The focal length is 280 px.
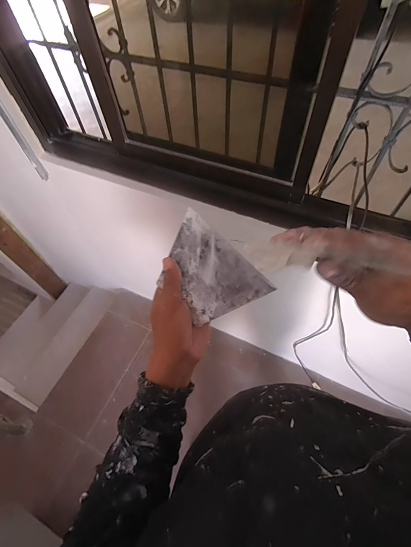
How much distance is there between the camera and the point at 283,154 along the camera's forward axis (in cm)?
68.0

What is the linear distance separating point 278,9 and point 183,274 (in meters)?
0.630

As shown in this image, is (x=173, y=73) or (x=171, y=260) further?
(x=173, y=73)

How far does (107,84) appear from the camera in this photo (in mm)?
732

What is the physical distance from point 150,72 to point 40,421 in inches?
66.42

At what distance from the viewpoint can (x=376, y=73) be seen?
60.4 centimetres

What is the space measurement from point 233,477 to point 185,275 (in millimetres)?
215

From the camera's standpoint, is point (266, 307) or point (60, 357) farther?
point (60, 357)

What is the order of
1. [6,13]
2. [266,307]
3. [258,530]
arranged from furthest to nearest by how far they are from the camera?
[266,307]
[6,13]
[258,530]

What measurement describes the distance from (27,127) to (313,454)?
121.4 cm

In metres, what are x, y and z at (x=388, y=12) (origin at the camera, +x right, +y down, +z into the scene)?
(0.346, -0.492, 0.530)

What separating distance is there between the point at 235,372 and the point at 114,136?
1277 millimetres

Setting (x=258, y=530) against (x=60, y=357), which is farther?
(x=60, y=357)

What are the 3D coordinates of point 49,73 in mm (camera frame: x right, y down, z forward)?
(-571, -736, 1030)

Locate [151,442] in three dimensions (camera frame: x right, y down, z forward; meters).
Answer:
(-0.060, 0.187, 0.311)

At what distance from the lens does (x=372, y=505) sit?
0.168 m

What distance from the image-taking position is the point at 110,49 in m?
0.832

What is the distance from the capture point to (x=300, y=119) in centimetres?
60.1

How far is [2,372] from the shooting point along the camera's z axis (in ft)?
6.748

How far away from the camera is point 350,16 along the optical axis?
431 millimetres

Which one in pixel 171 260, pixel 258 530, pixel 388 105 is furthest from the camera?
pixel 388 105

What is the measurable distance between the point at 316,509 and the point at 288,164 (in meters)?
0.670

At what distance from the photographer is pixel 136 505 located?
293 mm
